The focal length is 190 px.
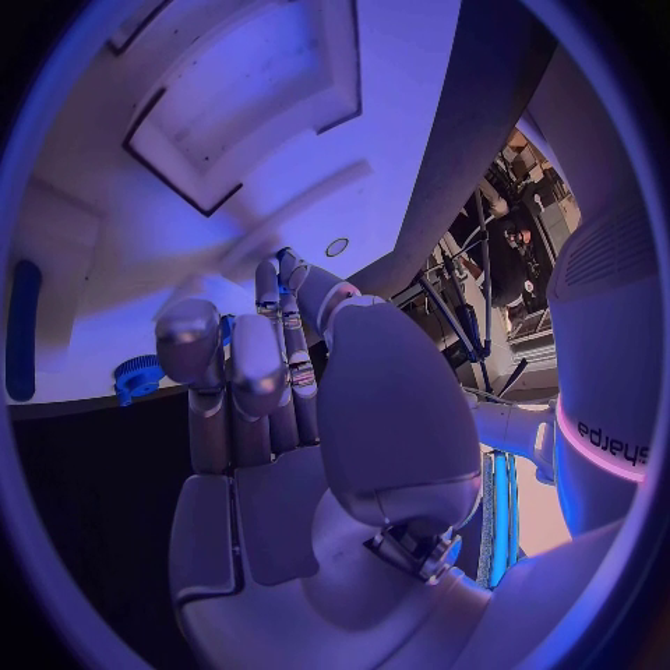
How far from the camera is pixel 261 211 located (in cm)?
9.0

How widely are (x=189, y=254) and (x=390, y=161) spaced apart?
130 mm

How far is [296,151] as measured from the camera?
69 millimetres

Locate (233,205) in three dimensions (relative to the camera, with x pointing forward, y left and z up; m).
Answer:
(0.078, 0.048, 0.051)

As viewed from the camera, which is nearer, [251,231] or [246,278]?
[251,231]

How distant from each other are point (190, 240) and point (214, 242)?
0.014 metres

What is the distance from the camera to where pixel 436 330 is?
1380 mm

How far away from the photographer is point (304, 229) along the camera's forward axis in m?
0.118

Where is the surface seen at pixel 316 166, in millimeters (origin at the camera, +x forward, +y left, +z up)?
(81, 7, 68)

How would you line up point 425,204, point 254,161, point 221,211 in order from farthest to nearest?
point 425,204
point 221,211
point 254,161

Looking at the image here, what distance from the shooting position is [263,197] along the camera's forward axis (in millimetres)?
82

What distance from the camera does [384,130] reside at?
0.076 m

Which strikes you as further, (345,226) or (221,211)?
(345,226)

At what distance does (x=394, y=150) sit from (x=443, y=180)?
10.4 cm

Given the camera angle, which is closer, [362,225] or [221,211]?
[221,211]

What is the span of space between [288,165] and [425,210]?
18.7 centimetres

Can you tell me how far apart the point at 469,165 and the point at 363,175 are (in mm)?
150

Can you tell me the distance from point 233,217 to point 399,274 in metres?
0.391

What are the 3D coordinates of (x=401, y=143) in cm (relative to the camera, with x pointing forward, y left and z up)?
(8.7, -4.4, 9.4)

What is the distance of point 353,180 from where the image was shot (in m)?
0.101

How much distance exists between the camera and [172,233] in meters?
0.068

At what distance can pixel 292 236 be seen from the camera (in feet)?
0.389

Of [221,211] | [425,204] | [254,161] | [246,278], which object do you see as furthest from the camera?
[425,204]
